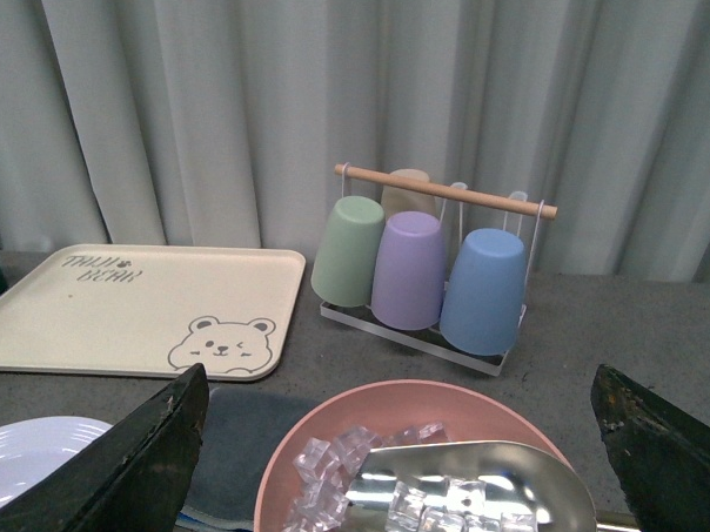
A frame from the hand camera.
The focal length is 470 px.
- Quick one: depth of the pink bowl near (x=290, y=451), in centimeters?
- 31.3 centimeters
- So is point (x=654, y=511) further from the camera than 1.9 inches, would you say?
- Yes
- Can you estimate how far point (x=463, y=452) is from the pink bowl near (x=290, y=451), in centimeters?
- 11.5 centimeters
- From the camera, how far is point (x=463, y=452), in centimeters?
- 30.9 centimeters
